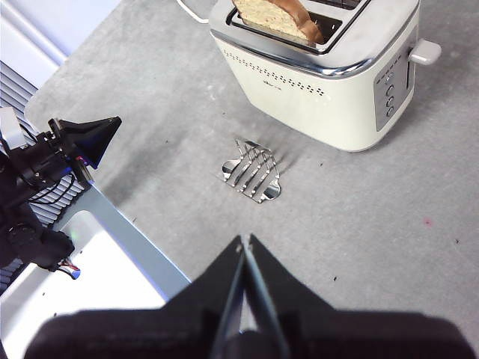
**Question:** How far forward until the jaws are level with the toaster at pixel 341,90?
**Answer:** About 10.4 in

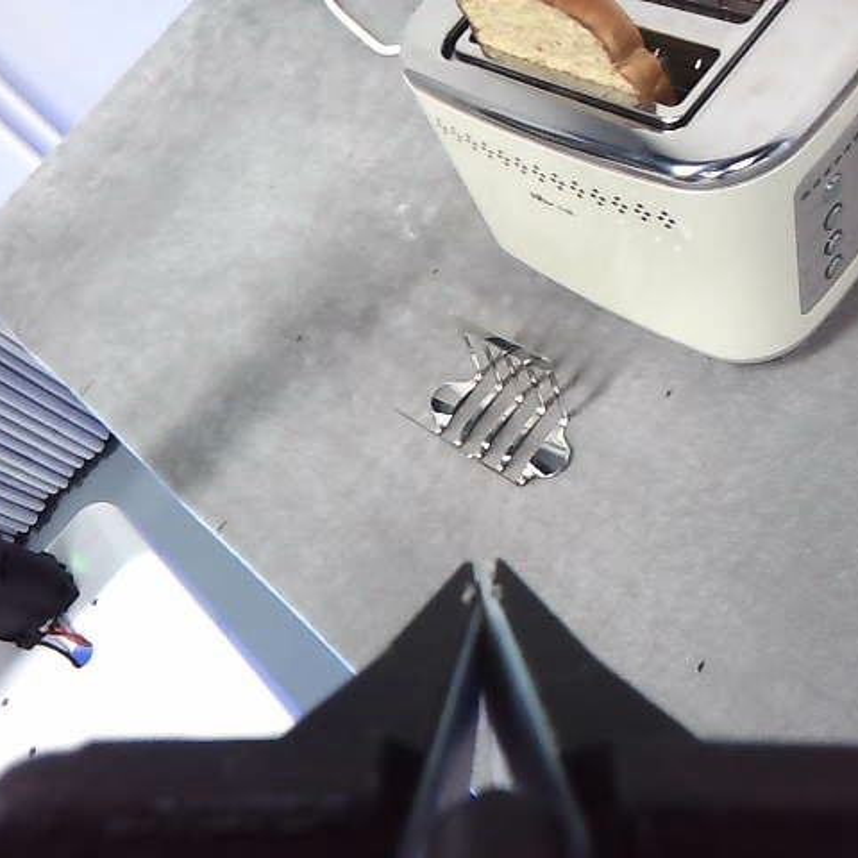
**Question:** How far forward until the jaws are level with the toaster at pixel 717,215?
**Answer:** About 10.4 in

